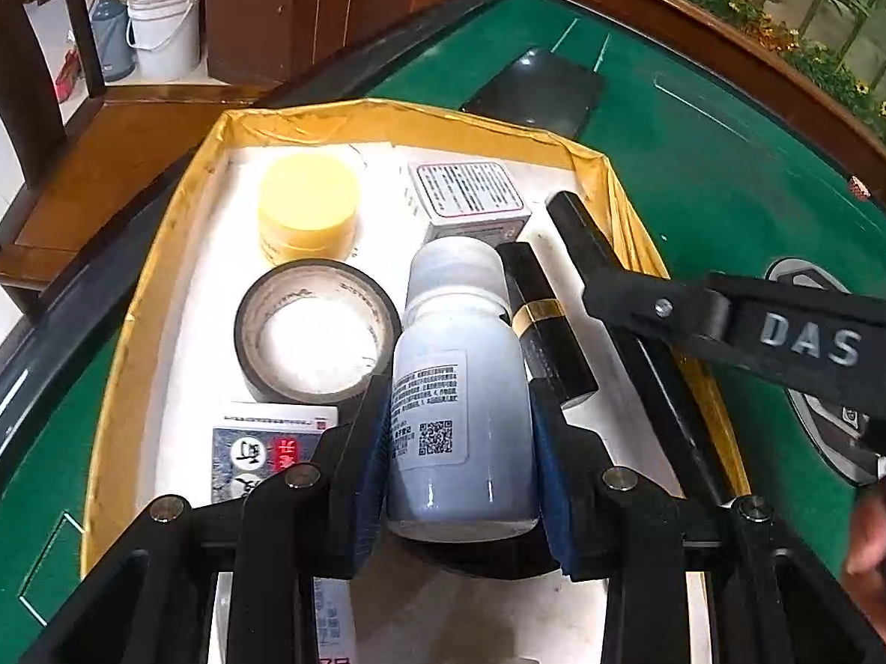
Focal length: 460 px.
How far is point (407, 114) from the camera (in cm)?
18.8
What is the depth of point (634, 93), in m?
0.389
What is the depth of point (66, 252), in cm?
41.2
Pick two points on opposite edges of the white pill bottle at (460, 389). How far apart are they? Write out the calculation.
Physical span ≈ 3.2 cm
Opposite edges: (393, 389), (527, 389)
Span in pixels = 527 - 393 = 134 px
